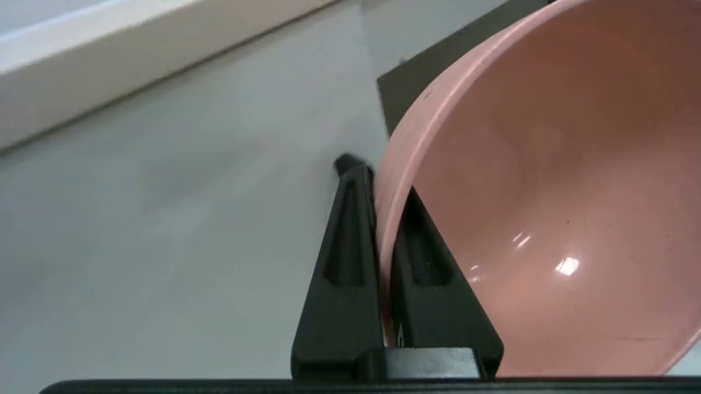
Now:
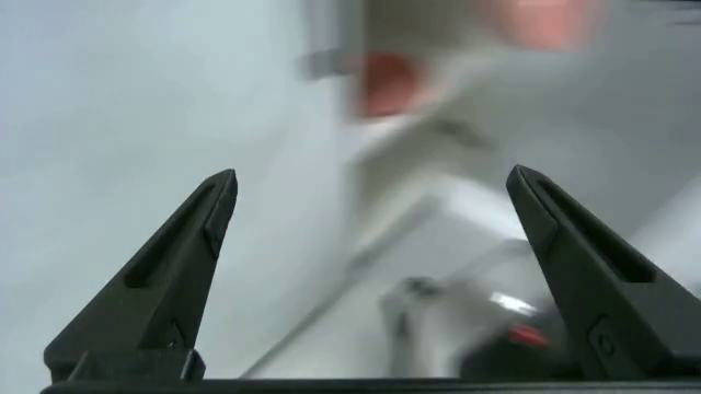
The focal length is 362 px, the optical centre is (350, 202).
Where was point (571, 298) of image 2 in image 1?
on the gripper
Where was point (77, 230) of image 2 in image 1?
out of view
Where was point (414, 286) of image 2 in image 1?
out of view
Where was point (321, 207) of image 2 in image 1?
out of view
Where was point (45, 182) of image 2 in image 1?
out of view
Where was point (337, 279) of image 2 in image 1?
out of view
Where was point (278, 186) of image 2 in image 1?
out of view
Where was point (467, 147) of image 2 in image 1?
hidden
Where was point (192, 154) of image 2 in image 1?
out of view
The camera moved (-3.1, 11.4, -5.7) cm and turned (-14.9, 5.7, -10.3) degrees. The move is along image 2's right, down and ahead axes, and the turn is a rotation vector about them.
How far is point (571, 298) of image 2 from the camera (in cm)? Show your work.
Match in image 1: it moves with the camera, so can't triangulate
Estimated depth ~ 9.4 cm
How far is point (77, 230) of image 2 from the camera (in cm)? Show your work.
Match in image 1: out of view, so can't triangulate
Estimated depth ~ 25.6 cm
